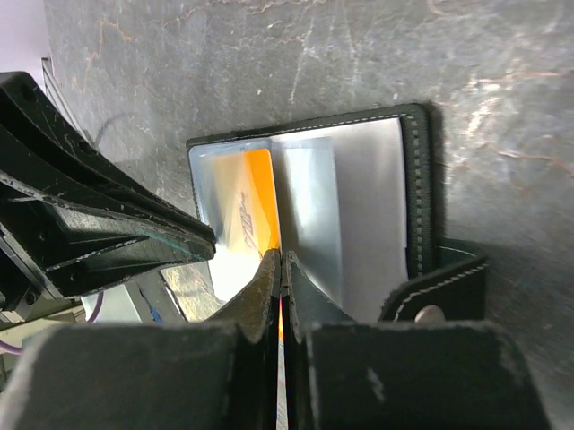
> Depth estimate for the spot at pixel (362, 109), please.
12.0 cm.
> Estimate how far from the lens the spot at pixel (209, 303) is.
25.9 cm.
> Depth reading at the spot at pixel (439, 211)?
10.6 cm.
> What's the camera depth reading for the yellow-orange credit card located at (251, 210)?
16.7 cm.
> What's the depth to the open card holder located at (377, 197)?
11.7 cm.
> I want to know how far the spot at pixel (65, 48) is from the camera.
44.9 cm.
